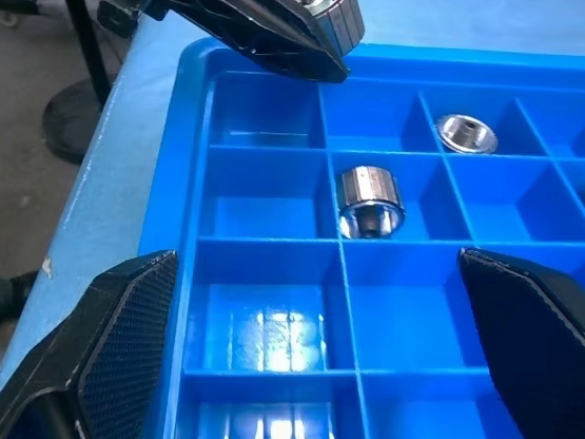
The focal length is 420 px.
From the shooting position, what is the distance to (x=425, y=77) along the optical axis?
0.729 ft

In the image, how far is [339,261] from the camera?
16.5 cm

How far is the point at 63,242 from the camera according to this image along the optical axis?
20.2 centimetres

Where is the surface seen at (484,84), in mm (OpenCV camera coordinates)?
(104, -73, 229)

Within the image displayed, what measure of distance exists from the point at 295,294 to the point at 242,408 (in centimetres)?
5.2

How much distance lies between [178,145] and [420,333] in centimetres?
13.0

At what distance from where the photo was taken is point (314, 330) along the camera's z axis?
7.00 inches

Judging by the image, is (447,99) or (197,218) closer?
(197,218)

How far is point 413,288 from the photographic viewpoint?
0.194m

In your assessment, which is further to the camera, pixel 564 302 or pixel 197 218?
pixel 197 218

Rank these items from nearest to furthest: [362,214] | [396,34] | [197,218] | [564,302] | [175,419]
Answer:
[564,302], [175,419], [197,218], [362,214], [396,34]

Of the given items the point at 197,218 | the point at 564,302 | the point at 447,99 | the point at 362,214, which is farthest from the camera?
the point at 447,99

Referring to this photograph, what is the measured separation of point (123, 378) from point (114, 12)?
0.130 metres

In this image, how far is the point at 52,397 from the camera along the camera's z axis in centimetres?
5.5

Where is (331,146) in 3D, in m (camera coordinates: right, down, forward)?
(0.022, -0.042, 0.239)

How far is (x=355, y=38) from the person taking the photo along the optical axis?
174mm

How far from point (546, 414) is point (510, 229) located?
6.49 inches

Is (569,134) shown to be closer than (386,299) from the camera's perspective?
No

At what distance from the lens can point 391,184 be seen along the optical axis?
190mm

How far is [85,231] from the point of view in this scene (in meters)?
0.206

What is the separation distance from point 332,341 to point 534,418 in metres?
0.098

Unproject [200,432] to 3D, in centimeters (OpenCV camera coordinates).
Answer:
(-3.3, 7.7, 14.9)

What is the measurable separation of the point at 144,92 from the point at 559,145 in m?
0.263
